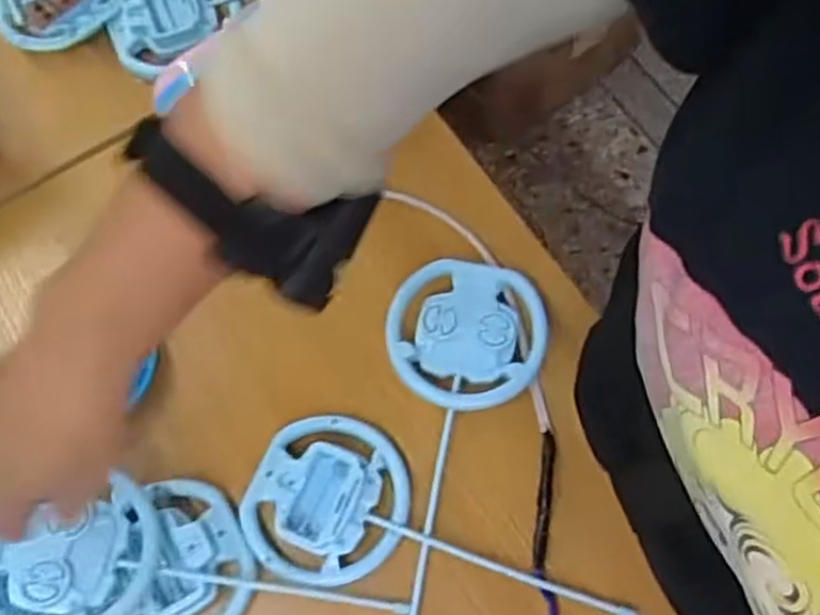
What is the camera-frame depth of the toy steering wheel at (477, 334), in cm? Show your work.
Edges: (385, 334), (550, 334)
True size across the line of sight ≈ 10.9 cm
Size in the image = 550 - 385 = 165 px
Focal length ≈ 810 px
Distance = focal length × true size / size in the image = 810 × 10.9 / 165 = 53.5 cm
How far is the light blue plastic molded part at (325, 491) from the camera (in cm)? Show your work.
Edges: (329, 414), (329, 589)
True size across the line of sight ≈ 10.9 cm
Size in the image = 589 - 414 = 175 px
Distance = focal length × true size / size in the image = 810 × 10.9 / 175 = 50.5 cm
